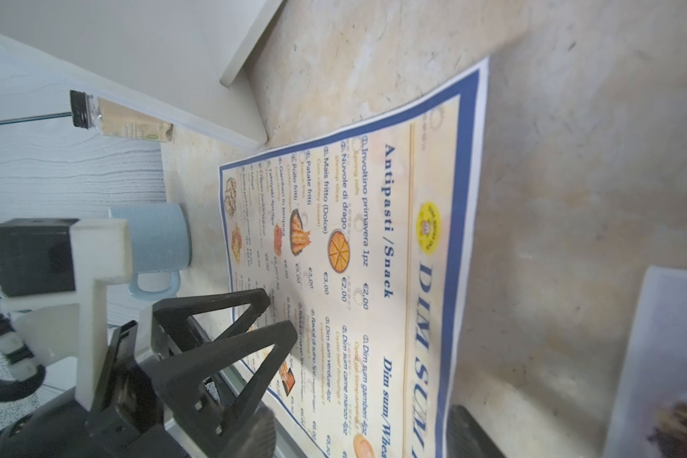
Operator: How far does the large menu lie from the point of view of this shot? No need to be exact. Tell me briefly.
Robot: About 15 centimetres from the camera.
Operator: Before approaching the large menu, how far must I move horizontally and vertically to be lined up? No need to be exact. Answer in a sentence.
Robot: Translate 1 centimetre left and 4 centimetres up.
